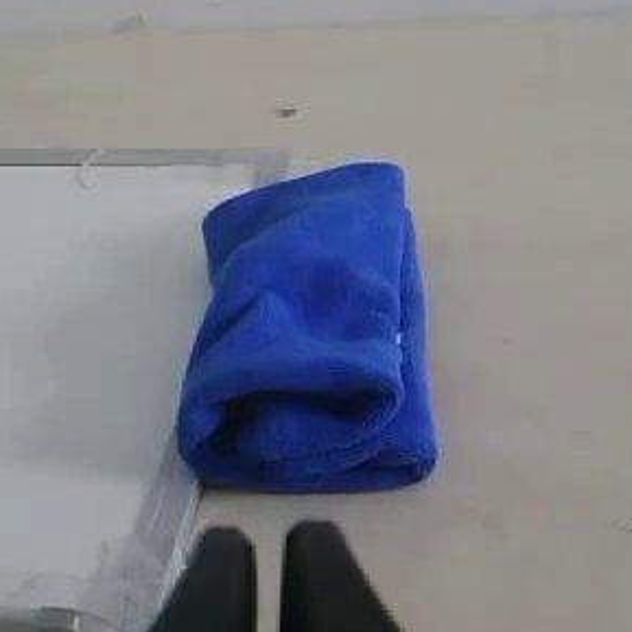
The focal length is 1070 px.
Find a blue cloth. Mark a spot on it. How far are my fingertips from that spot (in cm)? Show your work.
Where the fingertips would meet: at (267, 598), depth ≈ 12.0 cm
Blue cloth: at (307, 401), depth ≈ 34.8 cm
Forward = object depth − fingertip depth = 34.8 − 12.0 = 22.8 cm
Right of the fingertips ≈ 1.2 cm
Down from the fingertips ≈ -0.3 cm
Straight-line distance = √(forward² + right² + down²) = √(22.8² + 1.2² + (-0.3)²) = 22.8 cm
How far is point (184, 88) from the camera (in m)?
0.614
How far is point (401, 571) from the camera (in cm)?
32.6
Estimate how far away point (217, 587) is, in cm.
10.0
